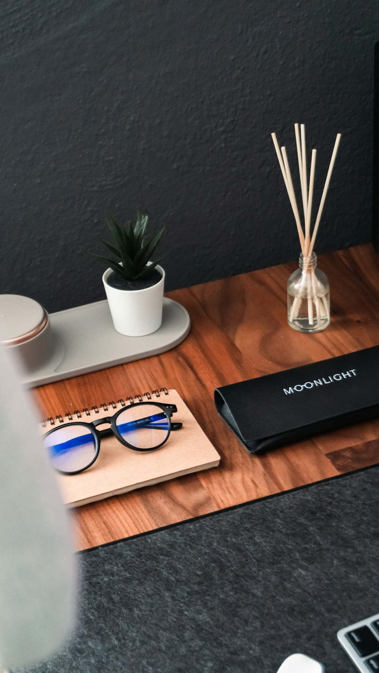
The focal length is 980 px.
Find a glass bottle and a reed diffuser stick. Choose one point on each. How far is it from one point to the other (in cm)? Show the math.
Glass bottle: at (308, 296), depth ≈ 110.6 cm
Reed diffuser stick: at (324, 192), depth ≈ 107.7 cm
Difference across the image ≈ 11.4 cm
Depth difference = 110.6 - 107.7 = 2.9 cm
Straight-line distance = √(difference across the image² + depth difference²) = √(11.4² + 2.9²) = 11.8 cm
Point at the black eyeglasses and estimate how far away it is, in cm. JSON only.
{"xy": [124, 427], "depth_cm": 97.4}
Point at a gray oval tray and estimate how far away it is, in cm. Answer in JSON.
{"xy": [103, 342], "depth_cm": 111.8}
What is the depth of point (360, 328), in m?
1.111
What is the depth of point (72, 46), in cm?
109.4
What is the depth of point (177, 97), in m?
1.149
